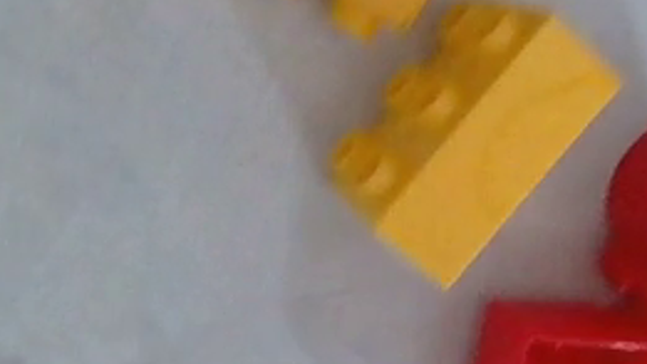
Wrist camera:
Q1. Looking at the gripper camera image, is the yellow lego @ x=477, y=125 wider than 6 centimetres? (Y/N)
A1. N.

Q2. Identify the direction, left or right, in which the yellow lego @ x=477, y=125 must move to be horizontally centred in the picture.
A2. Left.

